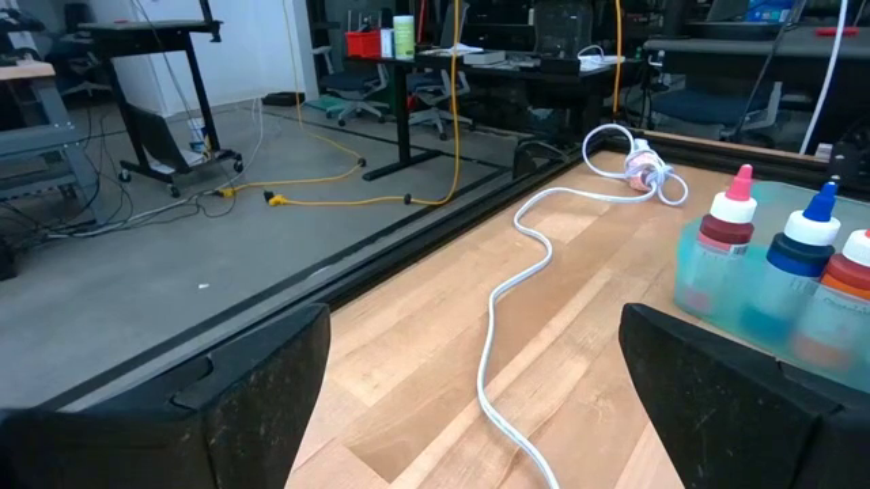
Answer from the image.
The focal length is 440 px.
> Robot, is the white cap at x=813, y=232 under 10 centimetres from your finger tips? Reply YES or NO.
NO
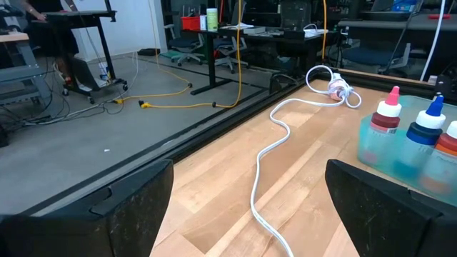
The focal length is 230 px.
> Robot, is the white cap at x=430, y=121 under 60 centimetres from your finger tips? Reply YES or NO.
YES
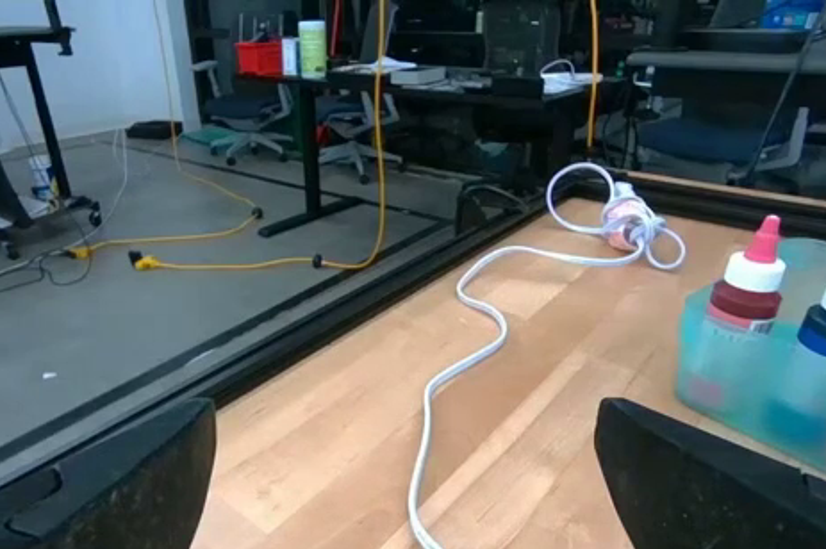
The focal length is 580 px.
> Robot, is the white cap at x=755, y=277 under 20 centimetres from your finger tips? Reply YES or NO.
NO
